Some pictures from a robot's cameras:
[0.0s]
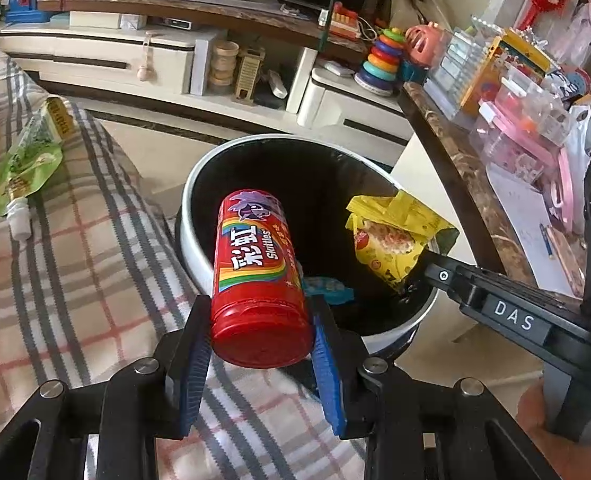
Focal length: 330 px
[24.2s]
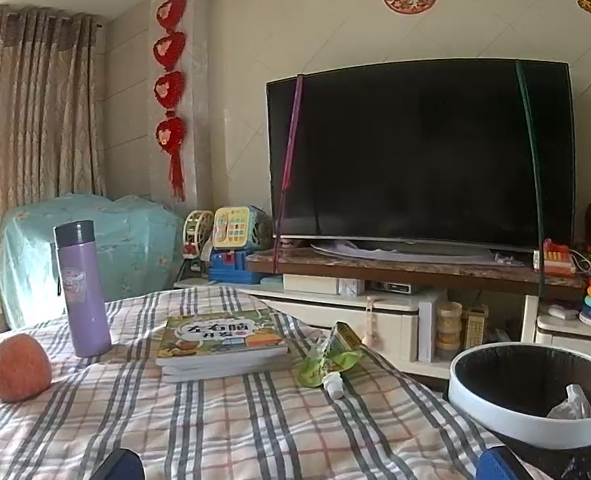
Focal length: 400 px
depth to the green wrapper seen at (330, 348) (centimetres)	46.3
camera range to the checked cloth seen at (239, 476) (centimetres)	27.6
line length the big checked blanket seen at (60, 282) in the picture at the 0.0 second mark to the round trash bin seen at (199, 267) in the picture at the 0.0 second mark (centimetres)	8.5
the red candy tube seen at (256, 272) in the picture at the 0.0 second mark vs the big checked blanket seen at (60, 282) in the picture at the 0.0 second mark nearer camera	red candy tube
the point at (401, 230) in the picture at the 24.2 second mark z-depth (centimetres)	153.6
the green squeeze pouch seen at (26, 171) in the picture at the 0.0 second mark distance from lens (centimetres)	17.5
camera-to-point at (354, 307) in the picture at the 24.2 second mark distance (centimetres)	146.4
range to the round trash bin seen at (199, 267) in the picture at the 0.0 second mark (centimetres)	18.1
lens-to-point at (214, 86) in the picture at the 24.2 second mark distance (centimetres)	208.4
